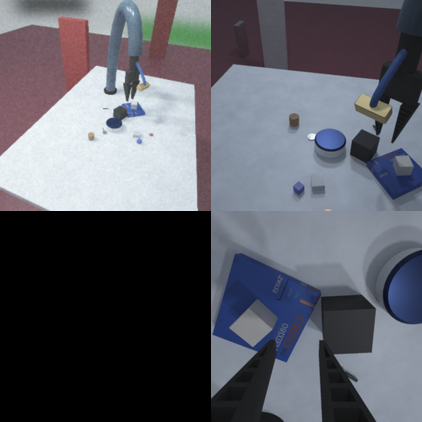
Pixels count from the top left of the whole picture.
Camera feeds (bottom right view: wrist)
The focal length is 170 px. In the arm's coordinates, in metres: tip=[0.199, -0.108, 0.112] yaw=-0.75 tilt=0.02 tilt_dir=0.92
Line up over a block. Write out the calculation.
Block: at (254, 323)
Where the gripper would land: (302, 310)
Gap right in the picture ≈ -0.049 m
Gap up in the picture ≈ -0.002 m
Picture right, in the arm's axes = (cos(yaw), sin(yaw)) = (cos(-0.75), sin(-0.75)) = (0.732, -0.682)
Picture up, in the arm's axes = (-sin(yaw), cos(yaw)) = (0.682, 0.732)
Move = gap right * picture right + gap up * picture up = -0.049 * (0.732, -0.682) + (-0.002) * (0.682, 0.732) = (-0.037, 0.032) m
Goal = tip + move = (0.199, -0.108) + (-0.037, 0.032) = (0.162, -0.076) m
Length of the move = sqrt((-0.037)^2 + 0.032^2) = 0.049 m
Lined up already (within 0.02 m)? 0.049 >= 0.02, so no
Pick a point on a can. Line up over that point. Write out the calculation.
Can: at (418, 285)
Where the gripper would land: (302, 310)
Gap right in the picture ≈ 0.126 m
Gap up in the picture ≈ 0.037 m
Picture right, in the arm's axes = (cos(yaw), sin(yaw)) = (cos(-0.75), sin(-0.75)) = (0.732, -0.682)
Picture up, in the arm's axes = (-sin(yaw), cos(yaw)) = (0.682, 0.732)
Move = gap right * picture right + gap up * picture up = 0.126 * (0.732, -0.682) + 0.037 * (0.682, 0.732) = (0.117, -0.059) m
Goal = tip + move = (0.199, -0.108) + (0.117, -0.059) = (0.316, -0.167) m
Length of the move = sqrt(0.117^2 + (-0.059)^2) = 0.131 m
Lined up already (within 0.02 m)? 0.131 >= 0.02, so no
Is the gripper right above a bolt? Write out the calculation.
Bolt: at (351, 376)
Where the gripper would land: (302, 310)
Gap right in the picture ≈ 0.075 m
Gap up in the picture ≈ -0.116 m
Picture right, in the arm's axes = (cos(yaw), sin(yaw)) = (cos(-0.75), sin(-0.75)) = (0.732, -0.682)
Picture up, in the arm's axes = (-sin(yaw), cos(yaw)) = (0.682, 0.732)
Move = gap right * picture right + gap up * picture up = 0.075 * (0.732, -0.682) + (-0.116) * (0.682, 0.732) = (-0.024, -0.136) m
Goal = tip + move = (0.199, -0.108) + (-0.024, -0.136) = (0.175, -0.244) m
Length of the move = sqrt((-0.024)^2 + (-0.136)^2) = 0.138 m
Lined up (within 0.02 m)? 0.138 >= 0.02, so no
